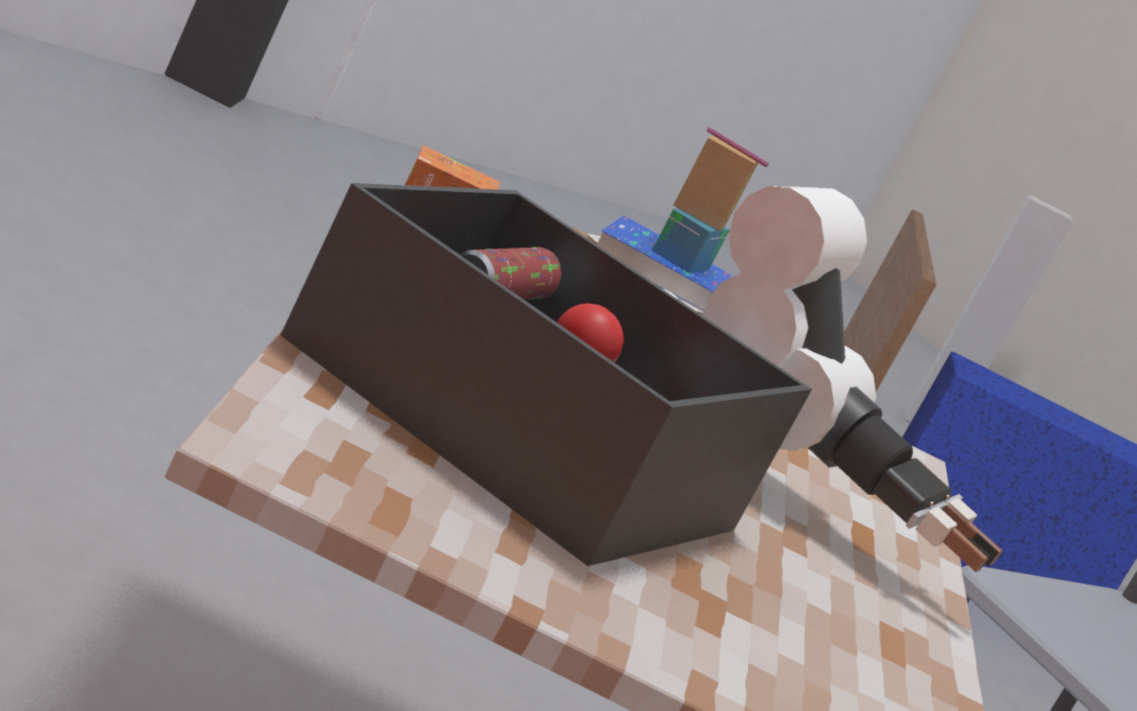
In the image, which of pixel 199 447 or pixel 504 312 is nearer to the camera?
pixel 199 447

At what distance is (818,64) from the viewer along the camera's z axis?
6.439 metres

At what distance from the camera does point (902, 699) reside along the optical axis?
6.881 feet

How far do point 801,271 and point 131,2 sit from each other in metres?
3.257

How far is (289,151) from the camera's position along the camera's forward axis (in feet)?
17.407

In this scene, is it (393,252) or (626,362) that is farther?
(626,362)

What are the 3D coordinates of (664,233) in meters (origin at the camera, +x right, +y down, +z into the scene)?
(0.111, -0.141, 2.601)

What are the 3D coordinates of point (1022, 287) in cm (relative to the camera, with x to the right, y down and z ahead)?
(111.5, -16.7, 554.4)

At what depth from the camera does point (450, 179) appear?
8.018 ft

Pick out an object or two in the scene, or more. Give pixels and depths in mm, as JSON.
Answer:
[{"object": "box", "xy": [715, 183], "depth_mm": 2585}]

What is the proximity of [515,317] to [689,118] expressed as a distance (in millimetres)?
4298

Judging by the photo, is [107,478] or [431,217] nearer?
[431,217]

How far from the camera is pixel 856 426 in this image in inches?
93.08

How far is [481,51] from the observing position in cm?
582.5

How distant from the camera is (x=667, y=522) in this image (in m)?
2.133

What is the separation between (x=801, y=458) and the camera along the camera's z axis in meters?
2.619

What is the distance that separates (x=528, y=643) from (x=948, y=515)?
0.646m

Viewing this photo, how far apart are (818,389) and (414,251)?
487 mm
